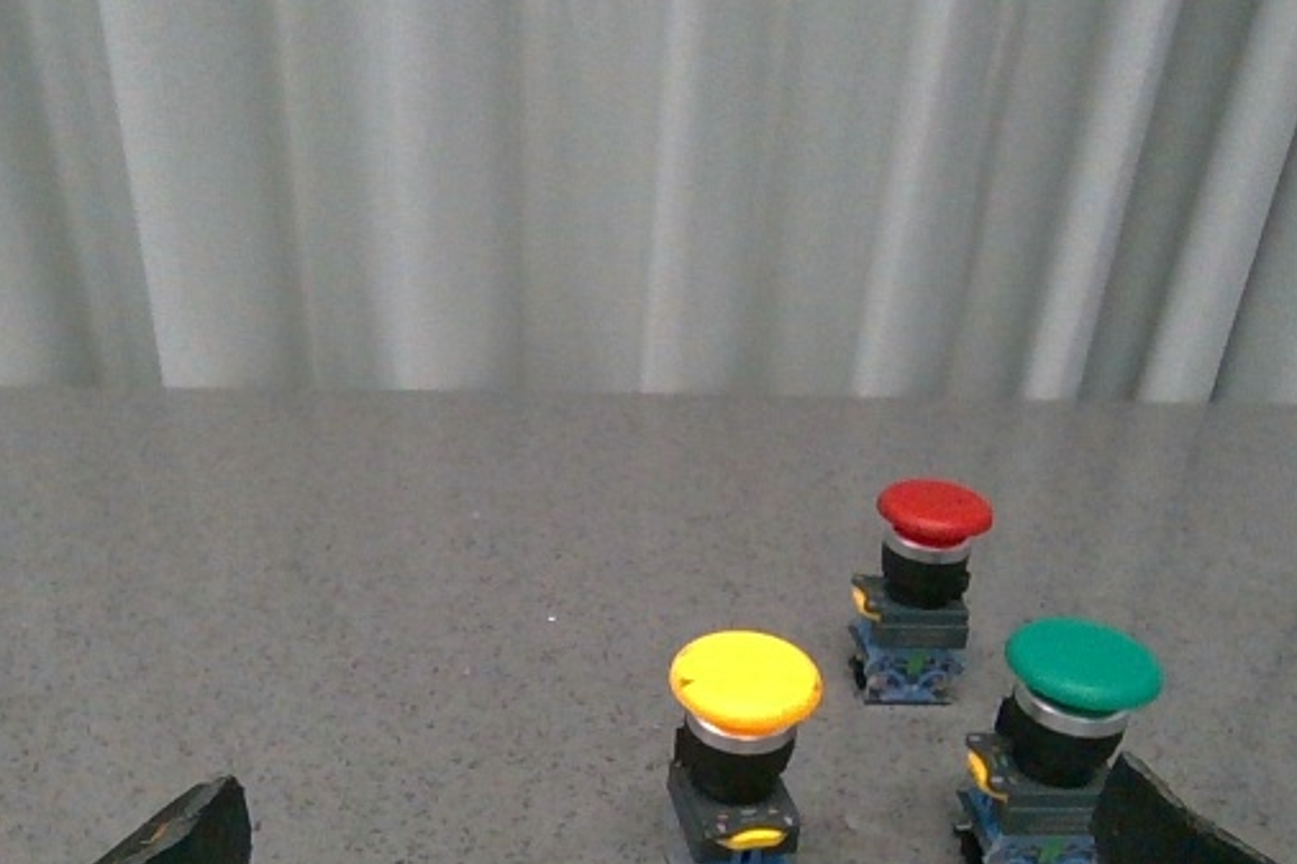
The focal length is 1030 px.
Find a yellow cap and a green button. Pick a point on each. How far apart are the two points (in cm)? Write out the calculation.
Yellow cap: pixel (752, 685), depth ≈ 25.9 cm
Green button: pixel (1077, 662), depth ≈ 27.0 cm
Difference across the image ≈ 8.9 cm
Depth difference = 27.0 - 25.9 = 1.1 cm
Straight-line distance = √(difference across the image² + depth difference²) = √(8.9² + 1.1²) = 9.0 cm
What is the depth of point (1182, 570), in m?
0.471
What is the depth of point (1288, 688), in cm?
38.9
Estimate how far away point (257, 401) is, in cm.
66.7
